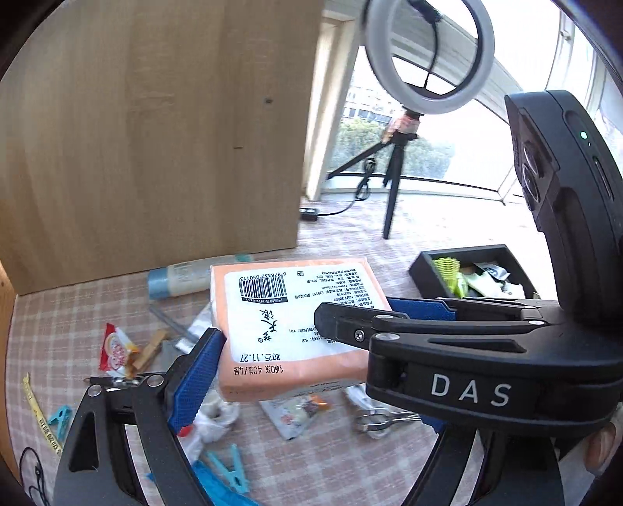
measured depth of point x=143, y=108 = 17 cm
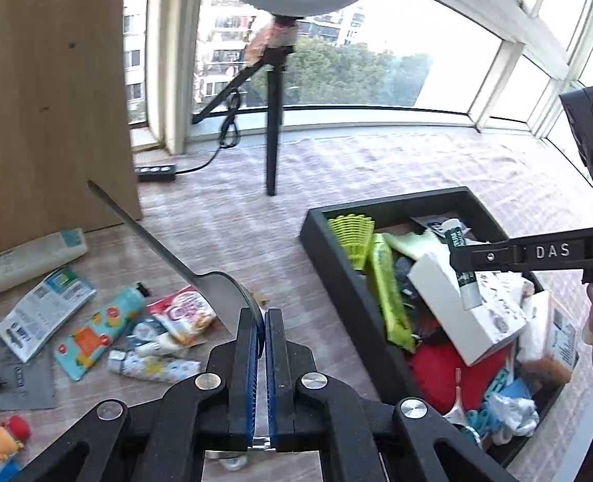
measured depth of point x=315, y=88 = 52 cm
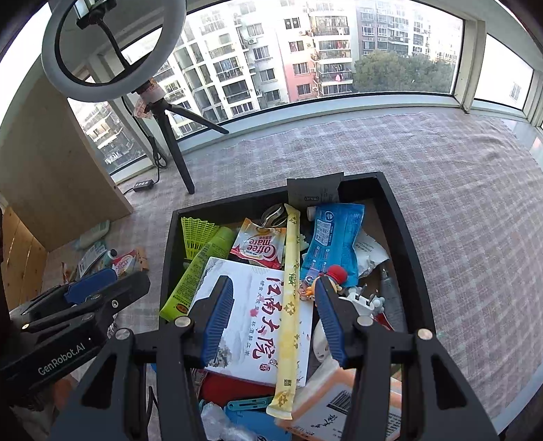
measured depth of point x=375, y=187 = 27 cm
